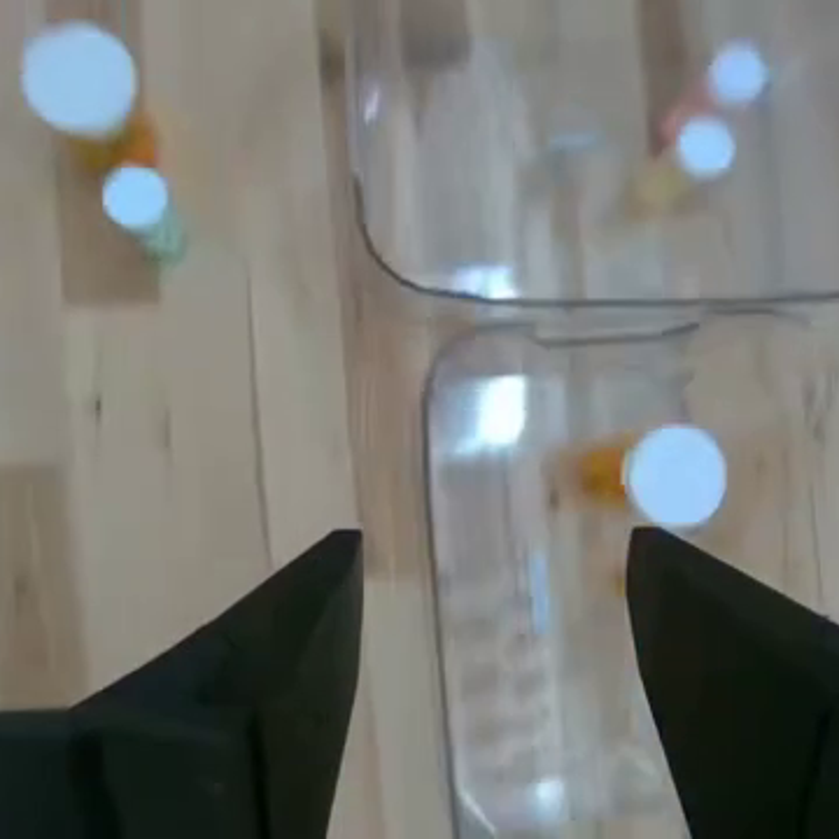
Distance of the round white cap at (672, 464) from the lens in mm? 326 mm
How far must I translate sideways so my jaws align with the round white cap at (672, 464) in mm? 104 mm right
